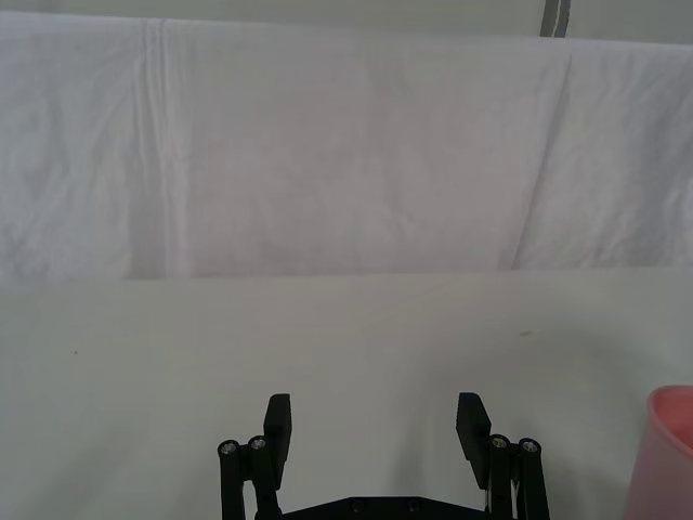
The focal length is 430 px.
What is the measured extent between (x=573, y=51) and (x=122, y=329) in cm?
61.8

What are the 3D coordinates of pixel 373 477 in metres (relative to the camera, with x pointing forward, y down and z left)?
(0.303, 0.154, -0.016)

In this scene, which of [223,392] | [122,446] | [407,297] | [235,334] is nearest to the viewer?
[122,446]

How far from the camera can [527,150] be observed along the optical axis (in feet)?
1.896

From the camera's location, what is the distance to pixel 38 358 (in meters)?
0.408

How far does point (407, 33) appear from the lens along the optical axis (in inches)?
19.61

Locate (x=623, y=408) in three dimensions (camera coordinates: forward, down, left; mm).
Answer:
(362, 127, -232)

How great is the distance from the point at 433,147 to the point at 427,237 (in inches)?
5.09

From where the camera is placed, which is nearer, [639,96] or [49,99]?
[49,99]

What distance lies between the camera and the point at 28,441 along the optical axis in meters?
0.323

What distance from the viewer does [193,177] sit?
0.540m

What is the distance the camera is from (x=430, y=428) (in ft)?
1.125

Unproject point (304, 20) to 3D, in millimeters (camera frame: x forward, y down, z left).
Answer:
(563, -317, 60)

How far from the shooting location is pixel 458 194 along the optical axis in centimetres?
59.5

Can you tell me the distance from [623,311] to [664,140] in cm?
27.2

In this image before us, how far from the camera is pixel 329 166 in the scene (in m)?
0.555

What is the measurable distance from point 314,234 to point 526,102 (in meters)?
0.326

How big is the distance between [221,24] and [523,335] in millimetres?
470

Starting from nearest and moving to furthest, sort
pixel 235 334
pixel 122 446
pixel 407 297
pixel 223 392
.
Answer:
pixel 122 446, pixel 223 392, pixel 235 334, pixel 407 297

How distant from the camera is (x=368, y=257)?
2.043ft

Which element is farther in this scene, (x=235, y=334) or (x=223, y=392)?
(x=235, y=334)

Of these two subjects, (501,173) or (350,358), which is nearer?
(350,358)

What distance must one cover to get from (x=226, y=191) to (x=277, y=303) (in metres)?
0.166
